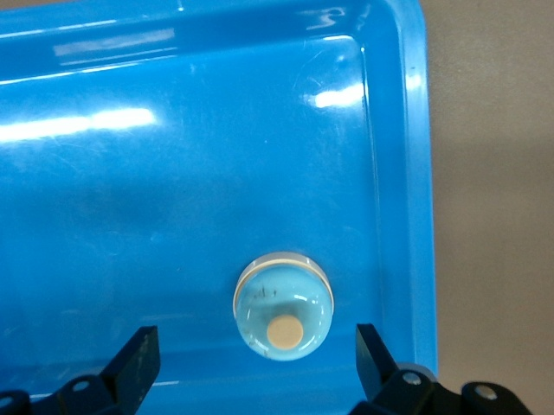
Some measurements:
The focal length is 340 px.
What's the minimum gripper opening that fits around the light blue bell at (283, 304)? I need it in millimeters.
~61 millimeters
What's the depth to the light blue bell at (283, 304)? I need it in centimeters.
~18.8 centimeters
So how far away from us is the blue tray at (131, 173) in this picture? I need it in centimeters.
~21.0 centimeters
